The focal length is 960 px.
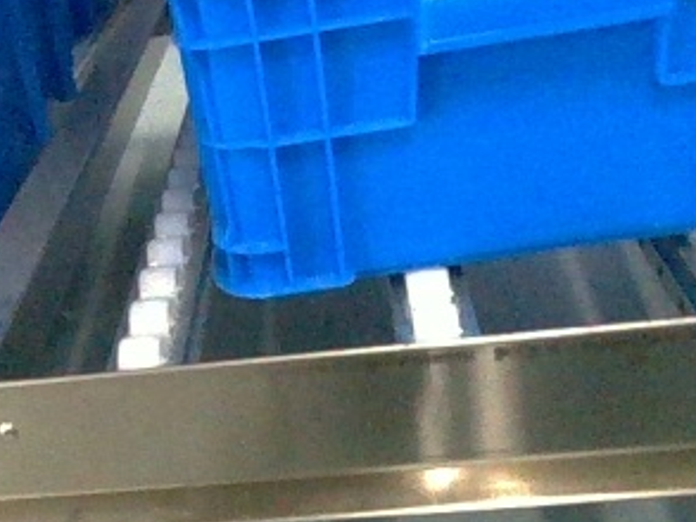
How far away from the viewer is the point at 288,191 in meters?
0.466

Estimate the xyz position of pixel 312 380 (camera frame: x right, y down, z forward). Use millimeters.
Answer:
(-16, 53, 416)

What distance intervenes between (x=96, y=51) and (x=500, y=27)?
62.4cm

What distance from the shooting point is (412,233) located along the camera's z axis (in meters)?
0.488

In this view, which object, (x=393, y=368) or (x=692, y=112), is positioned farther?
(x=692, y=112)

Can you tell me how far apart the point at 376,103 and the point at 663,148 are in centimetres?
13.8

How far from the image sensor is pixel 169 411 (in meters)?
0.425

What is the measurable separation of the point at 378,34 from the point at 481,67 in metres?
0.049

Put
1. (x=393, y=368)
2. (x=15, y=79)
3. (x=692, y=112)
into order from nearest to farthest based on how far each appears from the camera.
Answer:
(x=393, y=368)
(x=692, y=112)
(x=15, y=79)

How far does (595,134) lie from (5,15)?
0.415 meters

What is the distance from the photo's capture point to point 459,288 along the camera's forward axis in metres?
0.504

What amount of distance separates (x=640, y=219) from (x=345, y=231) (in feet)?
0.472

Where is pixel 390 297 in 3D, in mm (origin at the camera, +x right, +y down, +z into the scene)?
(21, 20, 504)

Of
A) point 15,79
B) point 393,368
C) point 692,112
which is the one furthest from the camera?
point 15,79

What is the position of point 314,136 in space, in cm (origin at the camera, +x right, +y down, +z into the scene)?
(-1.6, -5.6, 44.7)

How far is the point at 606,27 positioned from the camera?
0.441 metres

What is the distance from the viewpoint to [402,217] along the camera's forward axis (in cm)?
48.2

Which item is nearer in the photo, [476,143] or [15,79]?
[476,143]

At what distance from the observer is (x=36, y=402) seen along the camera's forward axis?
0.422 m

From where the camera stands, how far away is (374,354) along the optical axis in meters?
0.409

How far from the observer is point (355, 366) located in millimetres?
411

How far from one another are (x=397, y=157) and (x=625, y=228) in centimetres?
12.4
